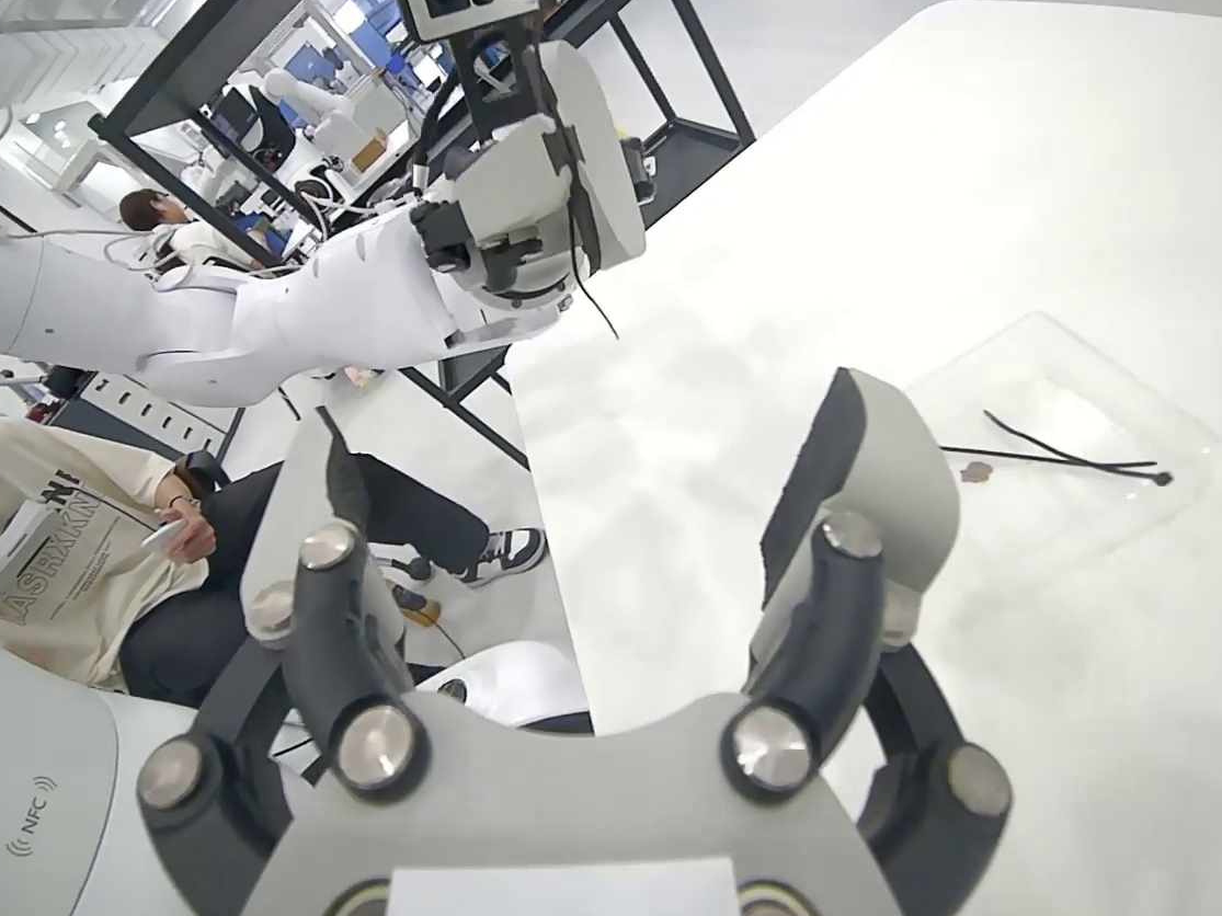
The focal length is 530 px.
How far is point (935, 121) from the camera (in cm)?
40.9
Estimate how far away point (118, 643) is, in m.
0.869
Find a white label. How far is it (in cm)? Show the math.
Pixel: (644, 900)
Edge pixels: (390, 900), (738, 900)
Apparent span = 738 − 390 = 348 px
Actual span ≈ 3.3 cm
Distance = focal length × actual span / apparent span = 530 × 3.3 / 348 = 5.0 cm
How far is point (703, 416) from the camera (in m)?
0.378
